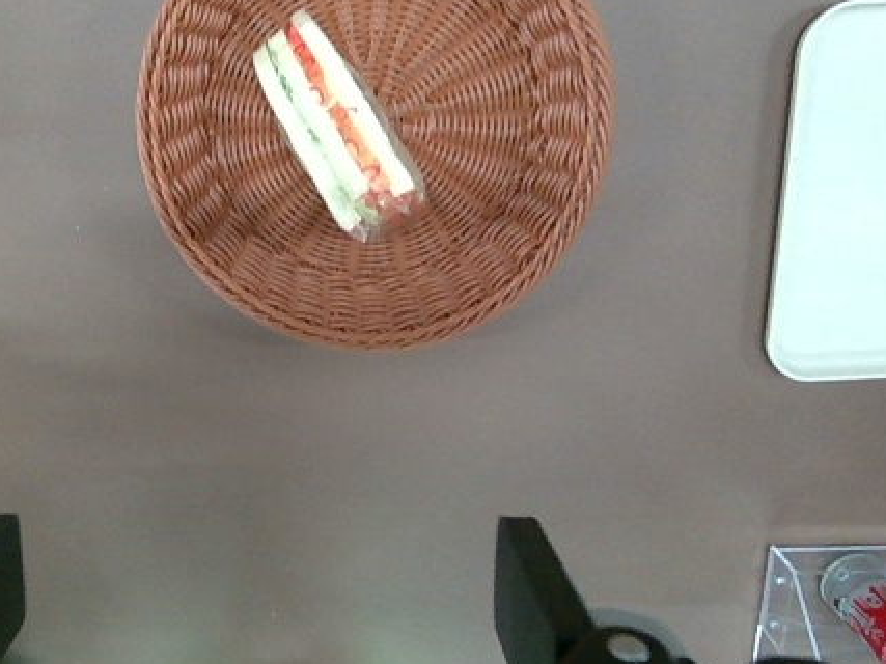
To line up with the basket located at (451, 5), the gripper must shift right.
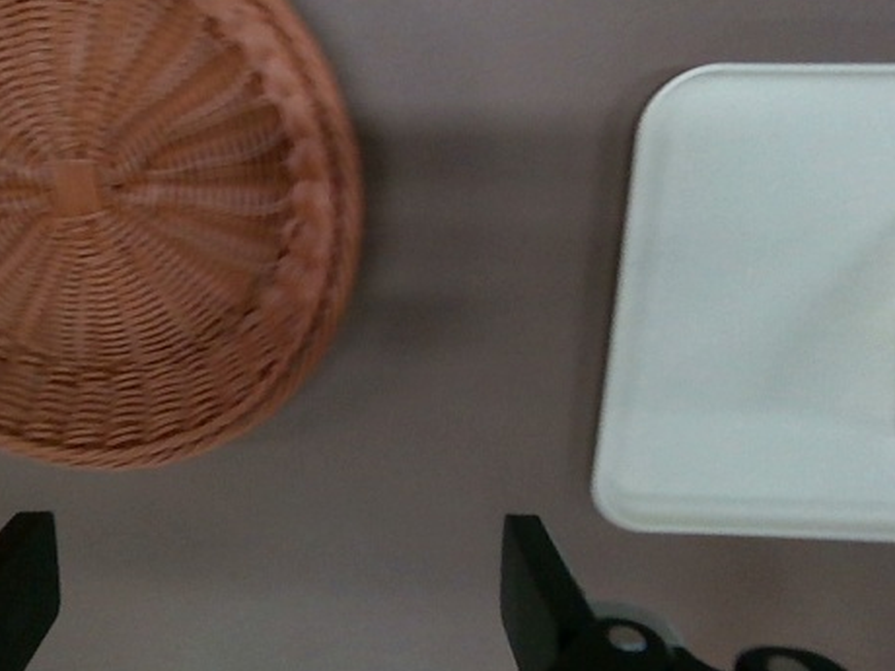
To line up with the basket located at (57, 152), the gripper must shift left.
